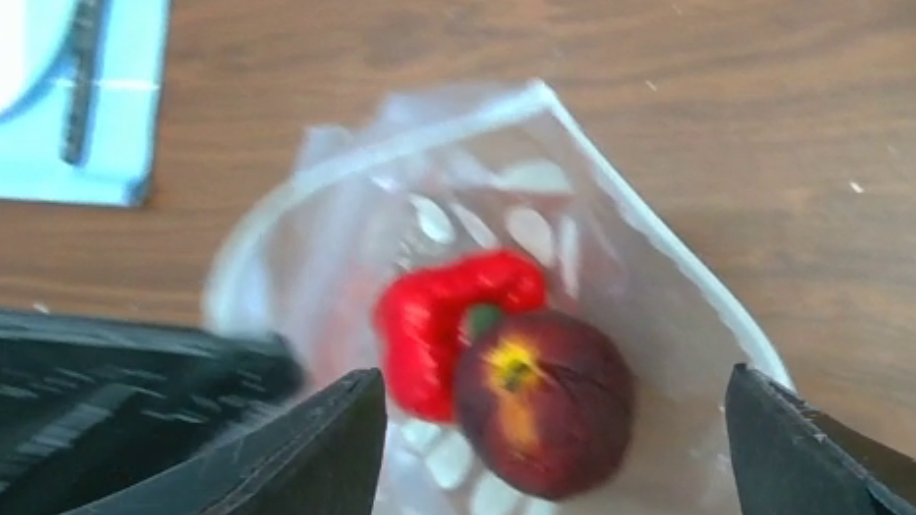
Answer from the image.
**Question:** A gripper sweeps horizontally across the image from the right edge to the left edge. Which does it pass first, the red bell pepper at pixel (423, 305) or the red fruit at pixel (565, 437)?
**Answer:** The red fruit

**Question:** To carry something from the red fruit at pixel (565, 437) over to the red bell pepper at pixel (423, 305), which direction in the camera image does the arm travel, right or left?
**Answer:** Left

